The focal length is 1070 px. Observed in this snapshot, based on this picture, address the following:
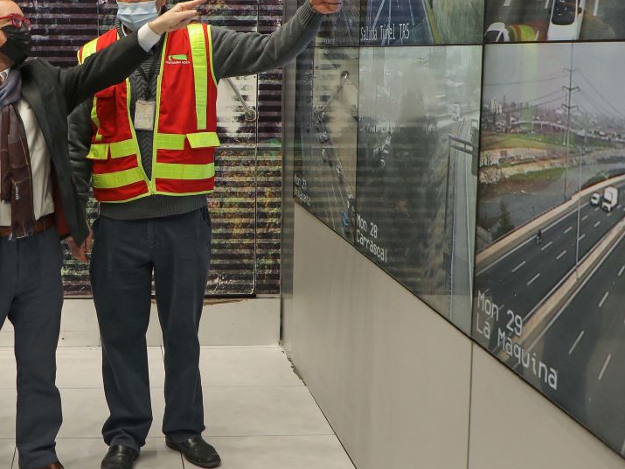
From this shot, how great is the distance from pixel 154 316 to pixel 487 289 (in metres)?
2.97

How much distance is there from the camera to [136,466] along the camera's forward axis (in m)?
3.67

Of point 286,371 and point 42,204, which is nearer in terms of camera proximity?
point 42,204

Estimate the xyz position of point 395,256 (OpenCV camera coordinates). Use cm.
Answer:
(23, 6, 315)

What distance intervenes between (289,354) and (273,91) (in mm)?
1251

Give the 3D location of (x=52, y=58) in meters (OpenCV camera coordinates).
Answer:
(-1.22, -0.83, 4.90)

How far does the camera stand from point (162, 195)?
136 inches

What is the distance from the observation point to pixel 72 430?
398 cm

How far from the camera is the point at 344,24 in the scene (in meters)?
3.77

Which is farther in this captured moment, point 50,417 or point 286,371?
point 286,371

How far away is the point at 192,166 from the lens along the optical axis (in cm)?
349

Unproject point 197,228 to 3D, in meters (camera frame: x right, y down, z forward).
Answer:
(-0.39, -0.02, 3.59)

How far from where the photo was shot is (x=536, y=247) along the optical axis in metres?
2.15

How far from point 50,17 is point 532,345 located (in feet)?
11.2

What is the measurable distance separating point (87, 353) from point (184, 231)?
1.68 metres

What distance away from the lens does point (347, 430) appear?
3844mm

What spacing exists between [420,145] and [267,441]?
151cm

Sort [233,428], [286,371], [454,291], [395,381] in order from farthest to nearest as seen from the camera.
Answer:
[286,371] > [233,428] > [395,381] > [454,291]

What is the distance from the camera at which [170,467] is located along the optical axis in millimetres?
3684

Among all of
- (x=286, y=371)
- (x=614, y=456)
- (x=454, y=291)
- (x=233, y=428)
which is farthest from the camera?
(x=286, y=371)

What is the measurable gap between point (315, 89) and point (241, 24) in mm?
884

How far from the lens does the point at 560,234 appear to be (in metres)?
2.02

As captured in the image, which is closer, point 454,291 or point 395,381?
point 454,291
